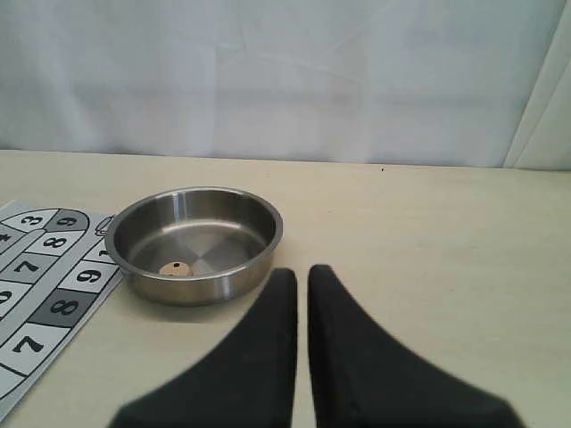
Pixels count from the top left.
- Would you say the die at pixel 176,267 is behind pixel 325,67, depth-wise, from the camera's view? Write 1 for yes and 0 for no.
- 0
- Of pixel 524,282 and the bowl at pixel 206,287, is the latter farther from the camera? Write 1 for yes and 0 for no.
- 0
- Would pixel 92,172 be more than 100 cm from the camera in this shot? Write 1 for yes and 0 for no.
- 0
